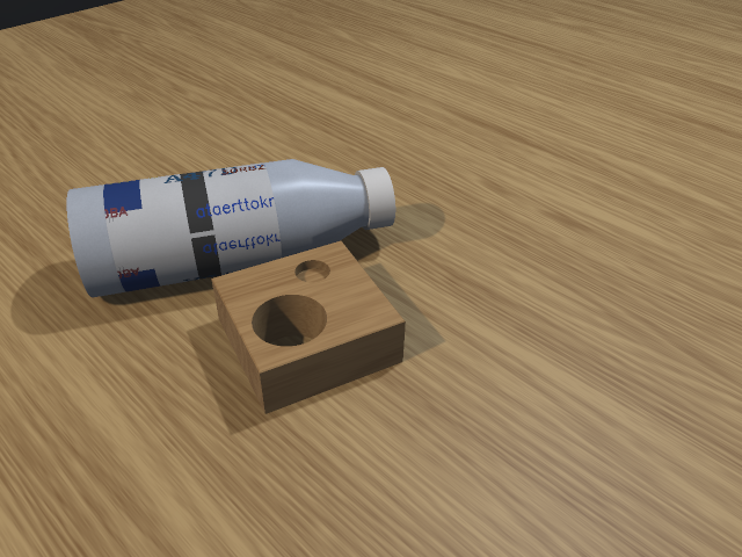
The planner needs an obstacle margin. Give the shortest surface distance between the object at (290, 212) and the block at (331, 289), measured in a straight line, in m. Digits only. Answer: 0.006
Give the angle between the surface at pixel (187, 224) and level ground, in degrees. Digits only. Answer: 53
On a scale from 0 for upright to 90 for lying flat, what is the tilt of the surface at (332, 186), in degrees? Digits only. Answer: 55
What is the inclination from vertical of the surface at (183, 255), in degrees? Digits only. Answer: 5
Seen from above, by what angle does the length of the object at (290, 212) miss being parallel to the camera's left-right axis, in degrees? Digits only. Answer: 17
